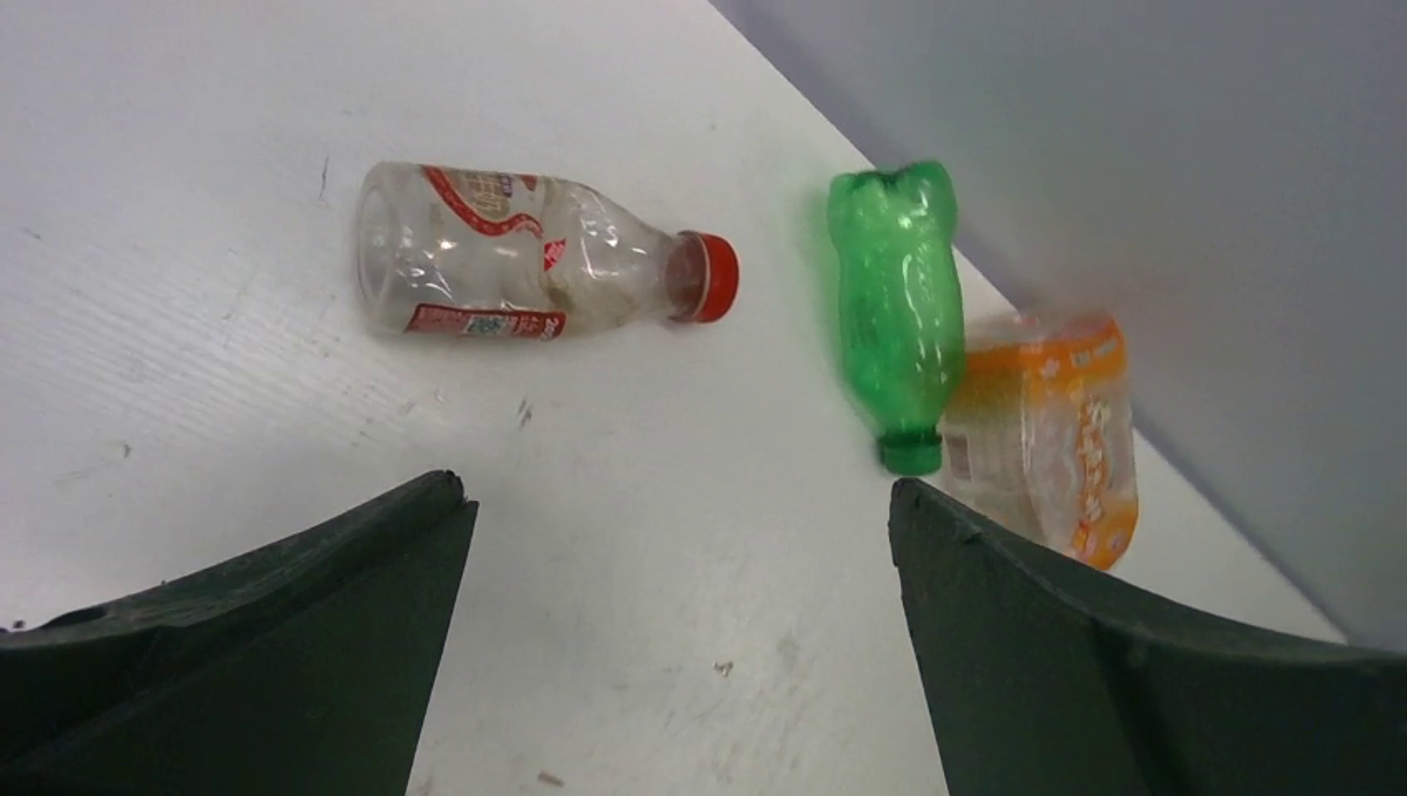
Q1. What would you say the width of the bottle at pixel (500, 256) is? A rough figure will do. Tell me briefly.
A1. Side to side, the width of the bottle at pixel (500, 256) is about 0.06m.

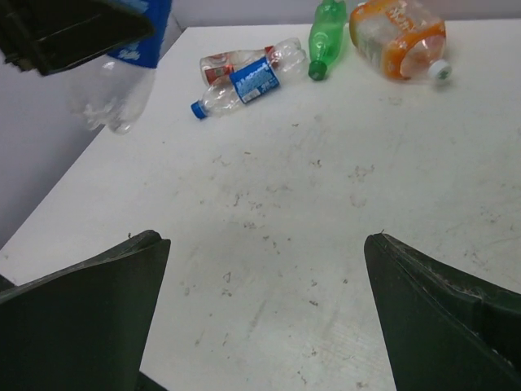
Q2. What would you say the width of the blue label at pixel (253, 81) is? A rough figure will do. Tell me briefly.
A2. Side to side, the width of the blue label at pixel (253, 81) is about 0.07m.

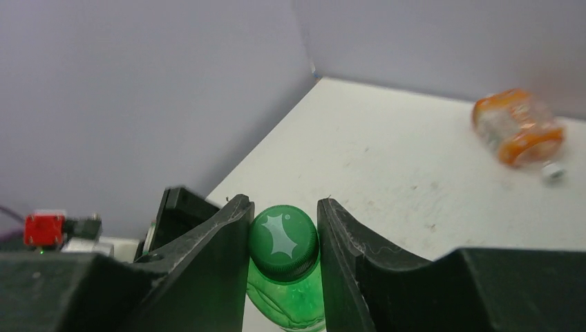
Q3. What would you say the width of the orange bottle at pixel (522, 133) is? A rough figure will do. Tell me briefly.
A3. Side to side, the width of the orange bottle at pixel (522, 133) is about 0.12m.

